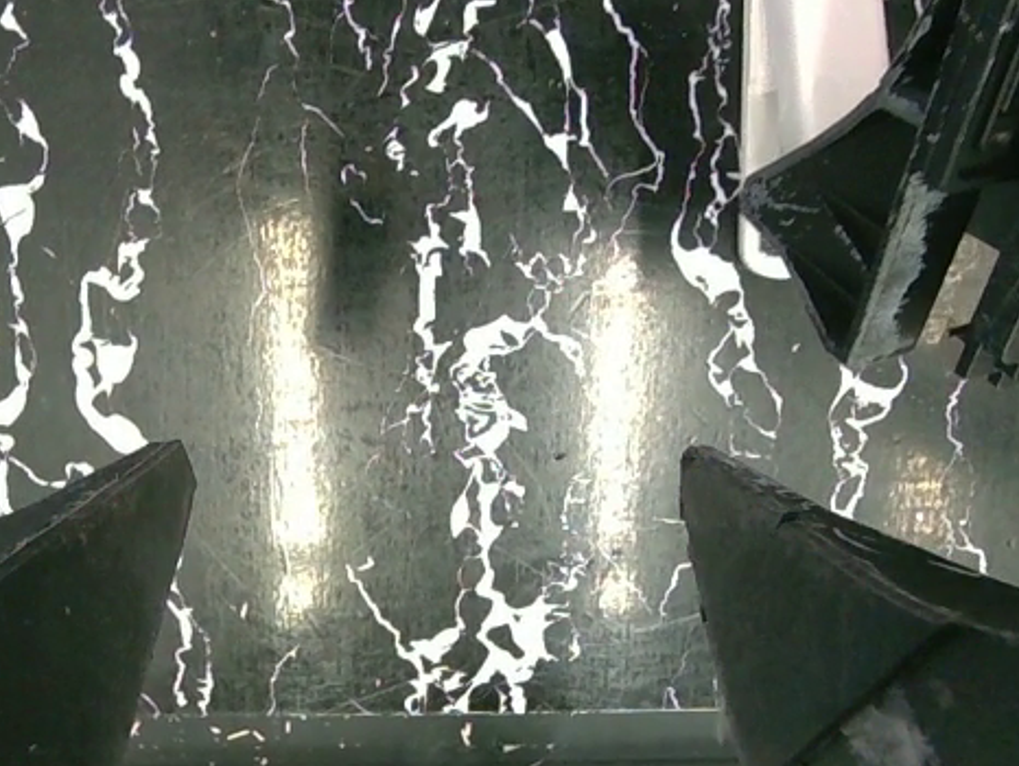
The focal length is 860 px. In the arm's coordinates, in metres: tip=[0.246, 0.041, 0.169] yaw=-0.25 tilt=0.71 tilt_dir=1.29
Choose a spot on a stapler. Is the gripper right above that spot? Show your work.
Stapler: pixel (810, 40)
Spot straight below the gripper: (422, 338)
Gap right in the picture ≈ 0.113 m
Gap up in the picture ≈ 0.096 m
Picture right, in the arm's axes = (cos(yaw), sin(yaw)) = (cos(-0.25), sin(-0.25)) = (0.969, -0.247)
Picture up, in the arm's axes = (-sin(yaw), cos(yaw)) = (0.247, 0.969)
Move = gap right × picture right + gap up × picture up = 0.113 × (0.969, -0.247) + 0.096 × (0.247, 0.969) = (0.133, 0.065) m
Target = tip + move = (0.246, 0.041) + (0.133, 0.065) = (0.379, 0.106) m
Distance to move = √(0.133² + 0.065²) = 0.148 m
Lined up (within 0.02 m)? 0.148 ≥ 0.02, so no
